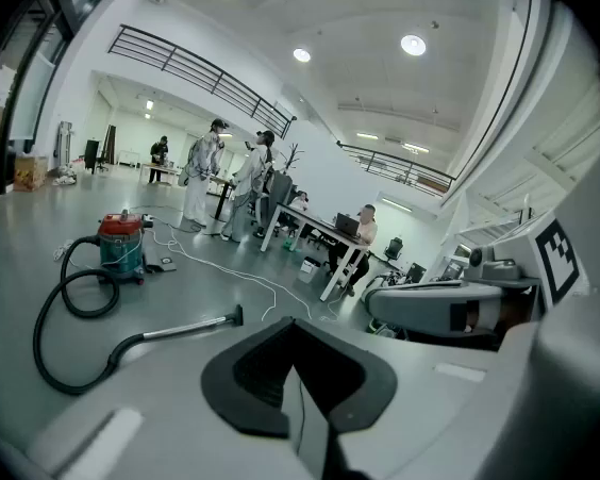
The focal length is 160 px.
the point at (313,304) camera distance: 1.6m
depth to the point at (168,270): 1.1m
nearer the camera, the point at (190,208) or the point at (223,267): the point at (223,267)
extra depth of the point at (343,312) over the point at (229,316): 0.7m
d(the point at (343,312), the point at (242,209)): 1.8m
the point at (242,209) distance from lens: 2.1m
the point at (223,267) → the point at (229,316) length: 0.7m
